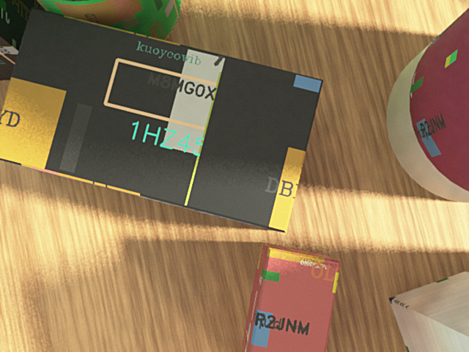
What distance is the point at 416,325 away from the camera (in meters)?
0.26

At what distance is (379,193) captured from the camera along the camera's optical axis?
0.979 feet

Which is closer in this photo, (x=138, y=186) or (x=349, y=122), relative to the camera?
(x=138, y=186)

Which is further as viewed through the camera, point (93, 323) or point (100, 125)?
point (93, 323)

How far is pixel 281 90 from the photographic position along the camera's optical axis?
22.8 centimetres

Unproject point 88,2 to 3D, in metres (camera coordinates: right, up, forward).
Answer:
(-0.057, 0.068, 0.222)

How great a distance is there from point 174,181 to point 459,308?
126 mm

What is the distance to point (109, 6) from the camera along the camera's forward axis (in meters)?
0.23

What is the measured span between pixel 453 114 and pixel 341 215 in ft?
0.32

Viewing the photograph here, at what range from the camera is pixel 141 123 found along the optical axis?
227 millimetres

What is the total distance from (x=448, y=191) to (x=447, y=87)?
0.257ft

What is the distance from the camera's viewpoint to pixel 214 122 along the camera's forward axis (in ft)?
0.74

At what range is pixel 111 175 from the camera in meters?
0.23

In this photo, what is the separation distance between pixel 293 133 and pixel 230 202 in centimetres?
3.7

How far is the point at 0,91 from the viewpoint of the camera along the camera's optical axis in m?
0.30

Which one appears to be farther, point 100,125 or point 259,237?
point 259,237

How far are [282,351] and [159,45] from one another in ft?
0.43

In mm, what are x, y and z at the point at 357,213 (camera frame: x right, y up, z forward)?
(65, -19, 298)

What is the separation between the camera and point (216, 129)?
22.7cm

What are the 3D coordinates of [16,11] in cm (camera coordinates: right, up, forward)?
(-9.7, 7.3, 25.3)

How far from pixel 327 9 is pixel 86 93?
14.7cm
